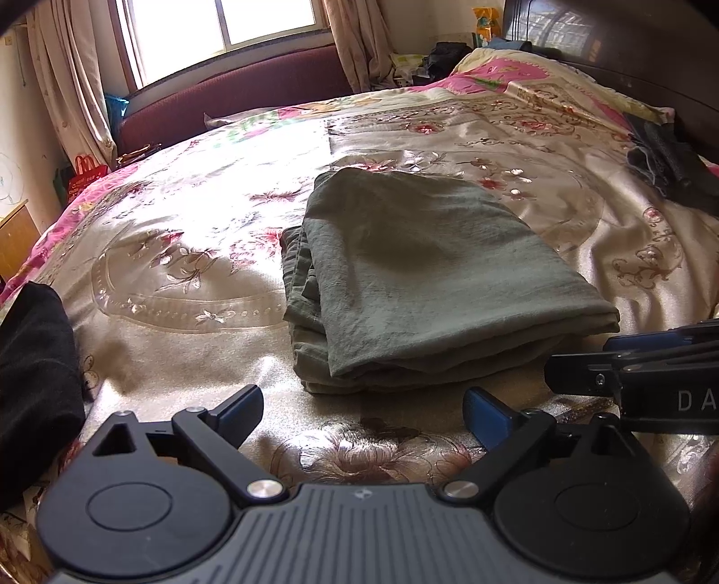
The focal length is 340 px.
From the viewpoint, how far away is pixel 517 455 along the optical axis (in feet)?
0.223

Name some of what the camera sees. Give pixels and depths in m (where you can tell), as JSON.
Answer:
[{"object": "maroon bench", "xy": [234, 103], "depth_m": 1.697}, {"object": "olive-green pants", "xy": [418, 279], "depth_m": 0.216}, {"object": "shiny beige floral cover", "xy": [180, 252], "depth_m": 0.331}, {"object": "black garment", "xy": [32, 360]}]

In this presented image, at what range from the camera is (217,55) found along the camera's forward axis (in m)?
1.577

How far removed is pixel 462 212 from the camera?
0.871 ft

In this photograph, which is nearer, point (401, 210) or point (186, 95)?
point (401, 210)

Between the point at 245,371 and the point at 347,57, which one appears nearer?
the point at 245,371

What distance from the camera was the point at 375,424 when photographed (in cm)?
16.3

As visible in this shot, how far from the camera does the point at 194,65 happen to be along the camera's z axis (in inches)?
61.49

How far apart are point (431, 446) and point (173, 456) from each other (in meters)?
0.113

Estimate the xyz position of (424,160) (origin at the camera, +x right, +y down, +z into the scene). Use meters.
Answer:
(0.094, -0.228, 0.462)

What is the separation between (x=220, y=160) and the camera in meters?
0.641

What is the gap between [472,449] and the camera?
14.3 cm

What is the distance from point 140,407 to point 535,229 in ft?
1.240

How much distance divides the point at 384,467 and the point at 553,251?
193mm

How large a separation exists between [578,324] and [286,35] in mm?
2432

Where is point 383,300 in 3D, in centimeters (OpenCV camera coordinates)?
(1.2, -0.6, 19.0)

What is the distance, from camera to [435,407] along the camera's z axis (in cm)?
16.7

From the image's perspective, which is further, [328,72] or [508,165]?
[328,72]
